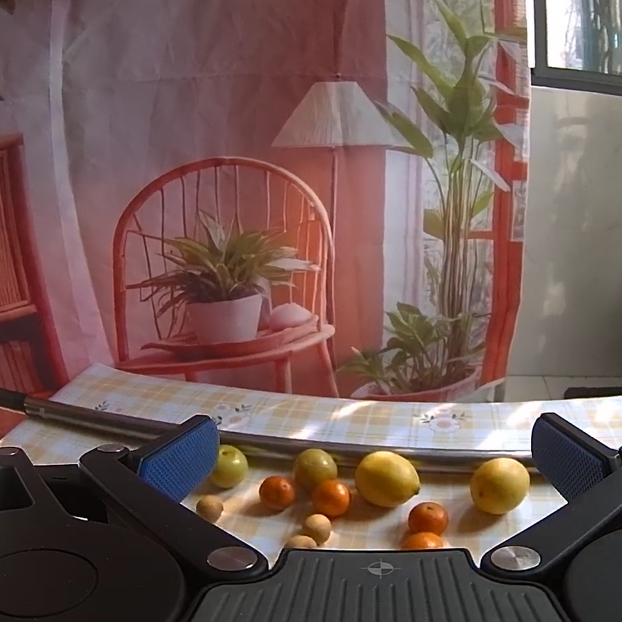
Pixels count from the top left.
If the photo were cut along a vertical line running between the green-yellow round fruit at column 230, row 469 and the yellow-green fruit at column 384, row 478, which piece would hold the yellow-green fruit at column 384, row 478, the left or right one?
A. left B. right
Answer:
B
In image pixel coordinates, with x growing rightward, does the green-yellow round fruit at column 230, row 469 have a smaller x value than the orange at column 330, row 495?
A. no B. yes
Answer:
B
